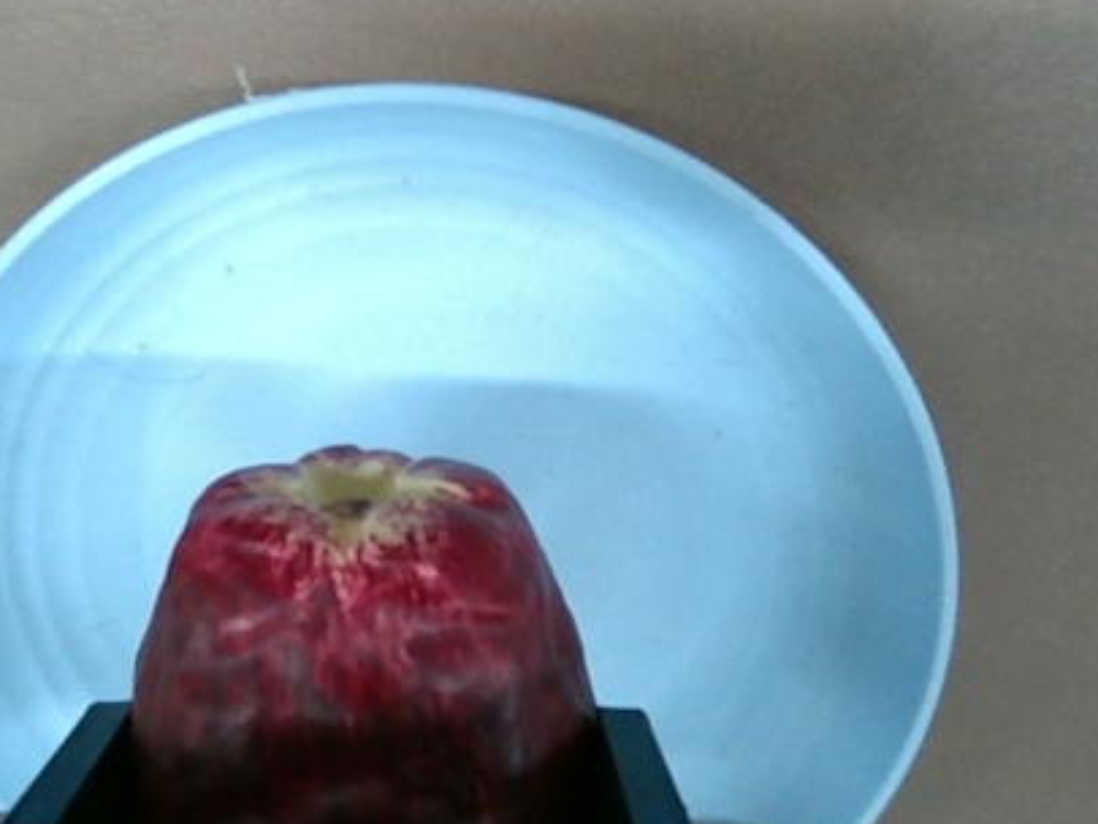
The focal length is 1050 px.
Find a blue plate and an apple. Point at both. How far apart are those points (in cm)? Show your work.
Blue plate: at (505, 283), depth ≈ 19.3 cm
Apple: at (364, 706), depth ≈ 12.3 cm
Offset in the image plane ≈ 6.1 cm
Depth offset = 19.3 − 12.3 = 7.0 cm
Straight-line distance = √(offset in the image plane² + depth offset²) = √(6.1² + 7.0²) = 9.3 cm
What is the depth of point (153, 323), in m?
0.20
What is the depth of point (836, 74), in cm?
18.4
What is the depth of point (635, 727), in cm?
14.6
